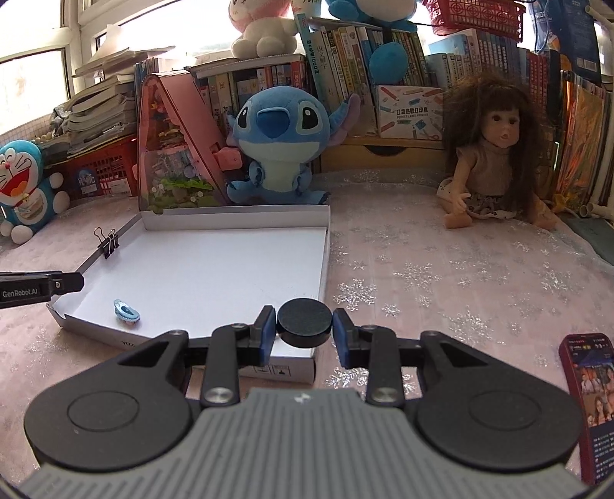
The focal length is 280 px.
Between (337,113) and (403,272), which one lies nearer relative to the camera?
(403,272)

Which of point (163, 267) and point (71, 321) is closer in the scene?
point (71, 321)

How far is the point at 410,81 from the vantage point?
0.434m

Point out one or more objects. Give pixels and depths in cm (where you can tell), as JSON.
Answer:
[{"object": "black disc", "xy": [304, 321]}, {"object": "blue clip", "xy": [126, 310], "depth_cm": 24.5}]

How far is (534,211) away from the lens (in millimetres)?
341

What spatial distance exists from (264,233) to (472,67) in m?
0.468

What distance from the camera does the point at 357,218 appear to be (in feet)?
1.302

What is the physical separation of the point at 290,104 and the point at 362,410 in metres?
0.386

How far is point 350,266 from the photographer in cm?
30.9

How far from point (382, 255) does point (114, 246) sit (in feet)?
1.176

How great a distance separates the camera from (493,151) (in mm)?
345

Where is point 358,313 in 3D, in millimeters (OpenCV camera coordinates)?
(51, 63, 252)

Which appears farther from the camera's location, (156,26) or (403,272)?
(156,26)

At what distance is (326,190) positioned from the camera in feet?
1.532

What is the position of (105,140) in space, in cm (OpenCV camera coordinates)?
(-41.3, -21.6, 46.3)

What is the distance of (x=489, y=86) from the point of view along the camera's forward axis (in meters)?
0.288

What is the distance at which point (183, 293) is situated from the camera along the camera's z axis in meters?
0.284

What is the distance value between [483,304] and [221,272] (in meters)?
0.282
